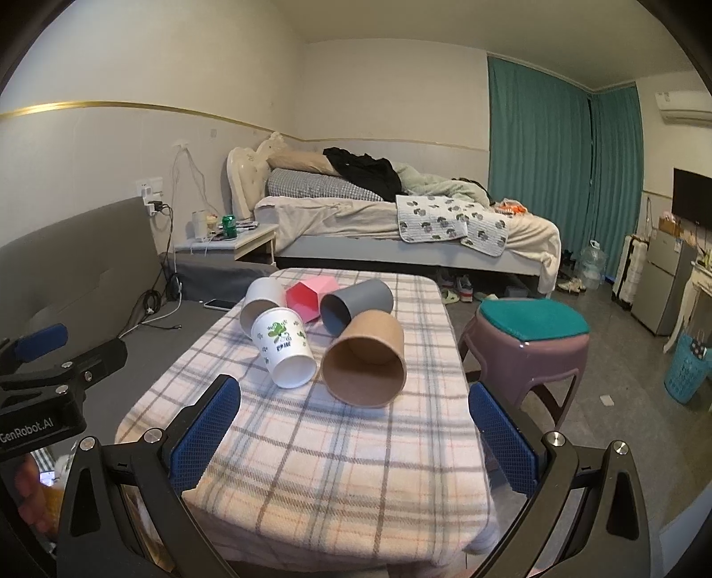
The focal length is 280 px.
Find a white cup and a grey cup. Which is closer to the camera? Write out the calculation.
White cup: at (278, 330), depth ~ 31.0 cm
Grey cup: at (362, 295), depth ~ 39.9 cm
Comparison: 31.0 < 39.9
Closer: white cup
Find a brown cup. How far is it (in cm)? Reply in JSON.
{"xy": [364, 372], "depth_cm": 32.6}
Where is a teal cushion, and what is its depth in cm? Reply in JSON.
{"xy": [527, 319], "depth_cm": 54.6}
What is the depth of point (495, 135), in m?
2.399
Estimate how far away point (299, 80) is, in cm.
224.8
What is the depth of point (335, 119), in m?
2.535
